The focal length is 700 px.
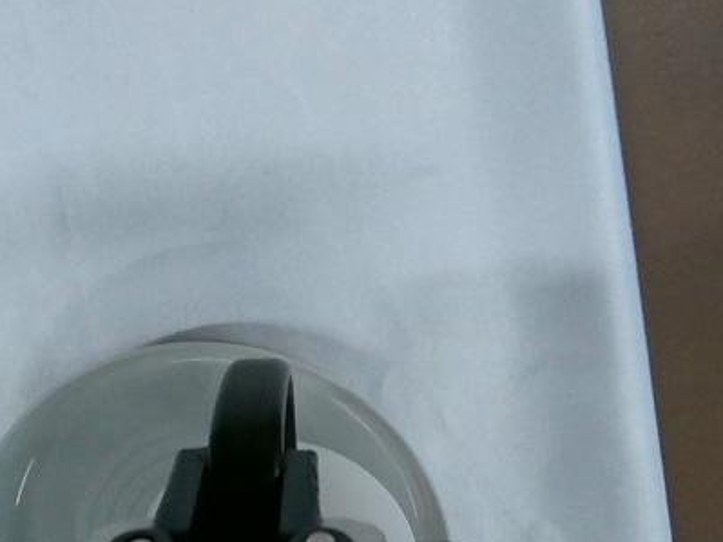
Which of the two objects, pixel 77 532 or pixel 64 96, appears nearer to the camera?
pixel 64 96

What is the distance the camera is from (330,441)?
270 millimetres

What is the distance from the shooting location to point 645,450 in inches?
11.18

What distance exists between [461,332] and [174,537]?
0.542ft

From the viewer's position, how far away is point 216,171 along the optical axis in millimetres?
253

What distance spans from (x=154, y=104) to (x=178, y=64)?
0.055ft

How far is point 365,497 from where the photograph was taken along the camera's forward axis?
0.274 m

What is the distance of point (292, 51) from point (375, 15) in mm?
32

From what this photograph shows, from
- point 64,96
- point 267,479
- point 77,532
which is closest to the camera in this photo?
point 267,479

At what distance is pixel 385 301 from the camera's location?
0.267 m

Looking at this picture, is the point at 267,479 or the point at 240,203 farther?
the point at 240,203

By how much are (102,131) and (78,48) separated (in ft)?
0.102

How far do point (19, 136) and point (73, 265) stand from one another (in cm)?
5.2

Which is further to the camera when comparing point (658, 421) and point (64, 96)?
point (658, 421)

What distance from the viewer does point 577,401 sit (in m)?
0.278

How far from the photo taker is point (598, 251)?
26.7cm

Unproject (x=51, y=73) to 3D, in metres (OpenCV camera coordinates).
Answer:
(-0.113, -0.072, 0.243)

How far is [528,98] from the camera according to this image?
0.253 metres

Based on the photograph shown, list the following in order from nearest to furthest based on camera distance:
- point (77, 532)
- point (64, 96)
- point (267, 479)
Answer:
point (267, 479) < point (64, 96) < point (77, 532)

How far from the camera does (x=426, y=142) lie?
0.255 metres

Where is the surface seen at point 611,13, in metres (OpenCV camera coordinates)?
(0.087, -0.090, 0.250)

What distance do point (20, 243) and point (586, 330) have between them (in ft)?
0.708

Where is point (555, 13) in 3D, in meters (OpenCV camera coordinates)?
(0.067, -0.090, 0.248)
